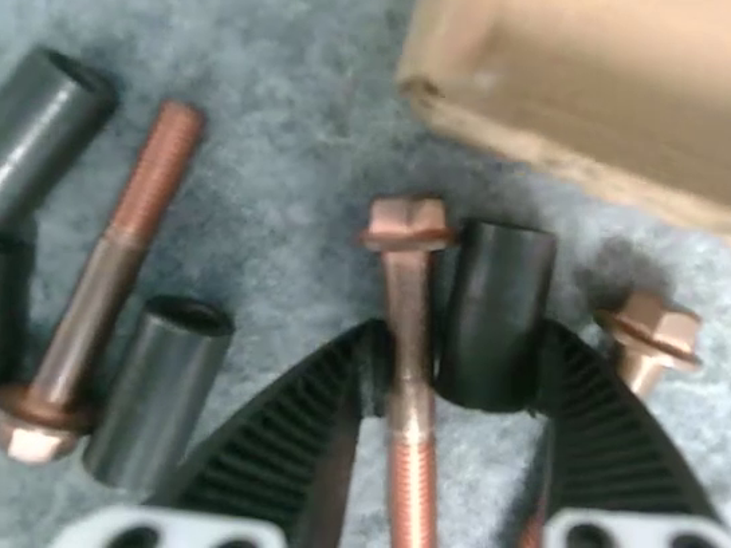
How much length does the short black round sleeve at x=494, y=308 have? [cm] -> Estimated 3.5 cm.
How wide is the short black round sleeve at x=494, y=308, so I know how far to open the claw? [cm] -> It measures about 1.8 cm.
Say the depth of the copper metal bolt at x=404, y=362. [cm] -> I'd estimate 11.7 cm.
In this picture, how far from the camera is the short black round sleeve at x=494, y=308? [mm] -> 110 mm or so.
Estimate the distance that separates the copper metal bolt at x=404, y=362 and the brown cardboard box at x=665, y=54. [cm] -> Roughly 7.8 cm in a straight line.
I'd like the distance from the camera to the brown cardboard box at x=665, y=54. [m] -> Somewhere near 0.117 m.
